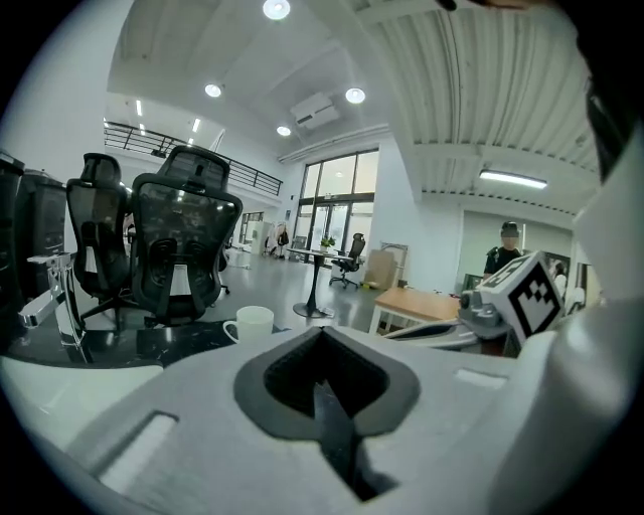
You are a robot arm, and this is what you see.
- distance the mug at (252, 322) to the spot at pixel (196, 184): 58 cm
- distance the spot at pixel (403, 170) to the spot at pixel (265, 118): 477 cm
- distance the spot at pixel (295, 306) to the spot at pixel (253, 202): 505 cm
- distance the spot at pixel (329, 304) to the spot at pixel (216, 281): 166 cm
- lens-to-mug at (252, 322) distance: 28 cm
- the spot at pixel (265, 118) vs the spot at pixel (295, 306) nearer camera: the spot at pixel (295, 306)
- the spot at pixel (216, 281) range from camera: 77 cm
- farther target (the spot at pixel (329, 304), the spot at pixel (253, 202)): the spot at pixel (253, 202)
